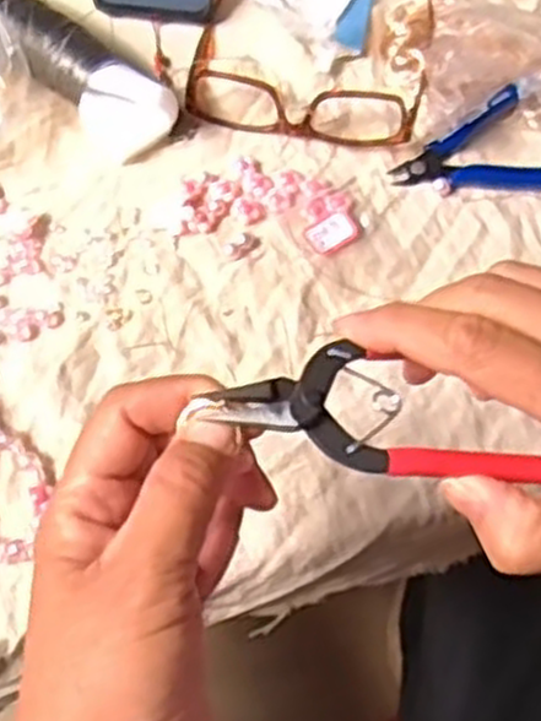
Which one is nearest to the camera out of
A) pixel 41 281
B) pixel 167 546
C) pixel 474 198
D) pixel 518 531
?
pixel 167 546

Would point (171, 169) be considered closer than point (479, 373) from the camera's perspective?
No

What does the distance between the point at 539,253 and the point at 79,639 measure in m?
0.356

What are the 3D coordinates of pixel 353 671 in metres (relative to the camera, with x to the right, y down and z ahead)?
(0.077, 0.290, 0.918)

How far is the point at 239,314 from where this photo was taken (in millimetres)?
482

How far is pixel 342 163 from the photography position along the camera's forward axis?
20.82 inches

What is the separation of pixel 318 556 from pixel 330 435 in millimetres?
147

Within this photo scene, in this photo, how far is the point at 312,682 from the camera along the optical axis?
0.927 metres

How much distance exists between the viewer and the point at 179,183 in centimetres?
50.6

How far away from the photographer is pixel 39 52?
0.503 m

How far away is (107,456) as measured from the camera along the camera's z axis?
297 mm

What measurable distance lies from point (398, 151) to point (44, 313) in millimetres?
225

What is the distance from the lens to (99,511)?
293mm

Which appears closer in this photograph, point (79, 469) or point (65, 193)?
point (79, 469)

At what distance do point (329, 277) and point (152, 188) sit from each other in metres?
0.108

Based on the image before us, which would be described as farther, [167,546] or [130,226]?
[130,226]

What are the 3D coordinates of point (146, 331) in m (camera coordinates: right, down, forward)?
(-0.063, -0.015, 0.472)

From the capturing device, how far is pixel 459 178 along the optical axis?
53.4 centimetres

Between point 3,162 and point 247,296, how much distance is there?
0.159 m

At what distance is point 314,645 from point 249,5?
609mm

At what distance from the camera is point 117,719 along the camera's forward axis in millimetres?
256

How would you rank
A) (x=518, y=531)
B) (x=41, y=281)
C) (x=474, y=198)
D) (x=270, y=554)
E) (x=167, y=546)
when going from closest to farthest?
1. (x=167, y=546)
2. (x=518, y=531)
3. (x=270, y=554)
4. (x=41, y=281)
5. (x=474, y=198)

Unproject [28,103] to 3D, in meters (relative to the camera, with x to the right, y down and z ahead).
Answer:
(-0.138, -0.147, 0.516)
